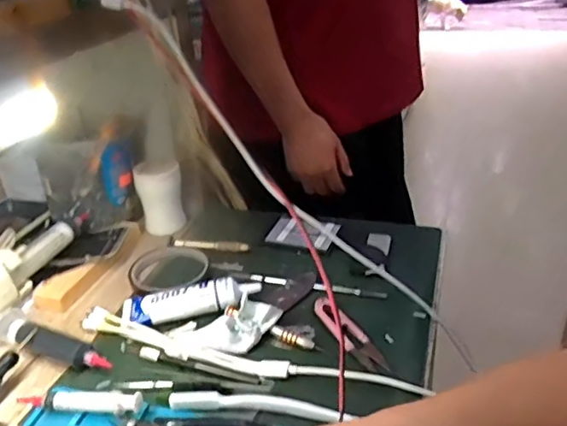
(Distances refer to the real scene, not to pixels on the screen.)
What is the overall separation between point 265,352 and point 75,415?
157 millimetres

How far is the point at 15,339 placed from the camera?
50.8 centimetres

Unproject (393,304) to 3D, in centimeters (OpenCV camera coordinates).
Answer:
(10.5, 8.8, 53.0)

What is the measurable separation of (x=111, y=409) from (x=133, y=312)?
0.384 feet

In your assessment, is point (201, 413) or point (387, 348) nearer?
point (201, 413)

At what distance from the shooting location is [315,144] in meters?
0.80

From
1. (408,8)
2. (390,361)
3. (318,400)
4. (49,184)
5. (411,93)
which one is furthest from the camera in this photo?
(411,93)

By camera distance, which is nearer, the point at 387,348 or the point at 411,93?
the point at 387,348

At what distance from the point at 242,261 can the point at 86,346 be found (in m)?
0.19

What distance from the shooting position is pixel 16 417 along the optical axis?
0.43 meters

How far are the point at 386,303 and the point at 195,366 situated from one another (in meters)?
0.19

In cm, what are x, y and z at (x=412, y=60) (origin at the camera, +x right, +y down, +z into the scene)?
(23.4, -27.8, 101.5)

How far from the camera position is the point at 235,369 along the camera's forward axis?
46.9cm

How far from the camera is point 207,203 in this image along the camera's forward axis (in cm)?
71.6

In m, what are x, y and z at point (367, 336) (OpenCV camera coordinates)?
(0.074, 0.109, 0.492)

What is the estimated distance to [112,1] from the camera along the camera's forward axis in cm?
44.0

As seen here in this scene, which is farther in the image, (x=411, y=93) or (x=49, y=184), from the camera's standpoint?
(x=411, y=93)

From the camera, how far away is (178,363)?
483 millimetres

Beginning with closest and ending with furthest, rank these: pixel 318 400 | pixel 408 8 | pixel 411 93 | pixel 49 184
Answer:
1. pixel 318 400
2. pixel 49 184
3. pixel 408 8
4. pixel 411 93

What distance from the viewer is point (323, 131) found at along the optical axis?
2.613 feet

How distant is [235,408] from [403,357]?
0.15 metres

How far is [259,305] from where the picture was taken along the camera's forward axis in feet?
1.67

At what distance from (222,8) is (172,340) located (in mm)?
434
